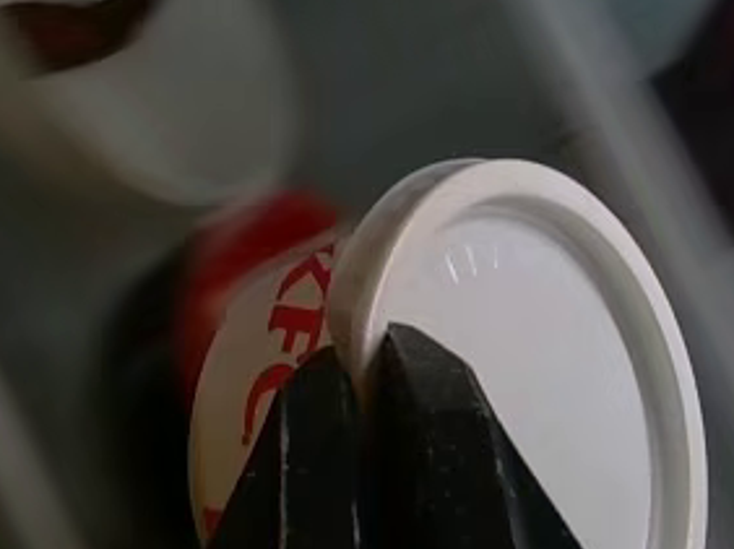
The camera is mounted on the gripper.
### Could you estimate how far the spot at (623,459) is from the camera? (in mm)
around 148 mm

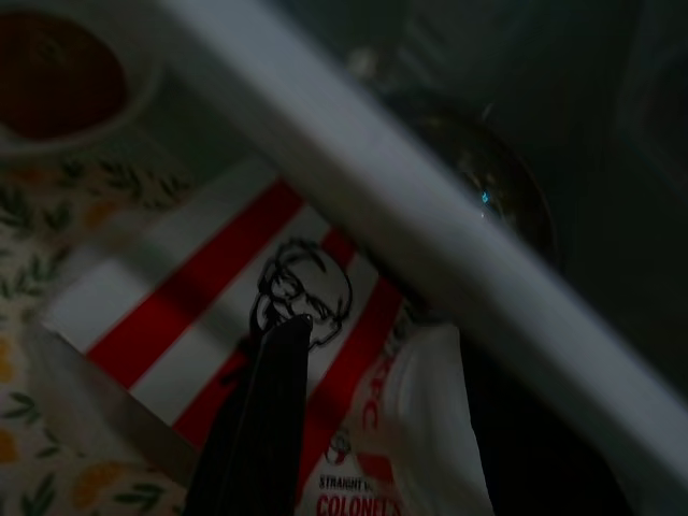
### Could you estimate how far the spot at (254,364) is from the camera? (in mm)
around 85 mm

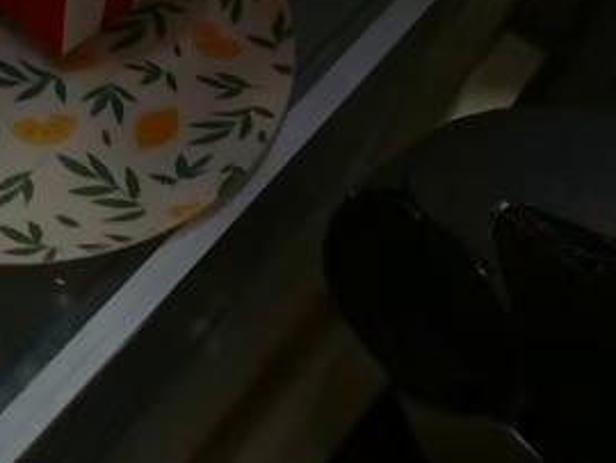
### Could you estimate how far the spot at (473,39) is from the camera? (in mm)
around 454 mm

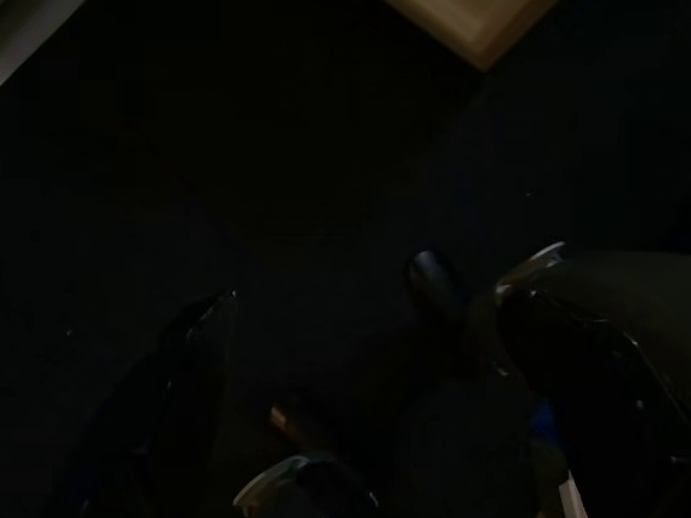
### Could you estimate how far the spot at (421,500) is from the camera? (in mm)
around 632 mm

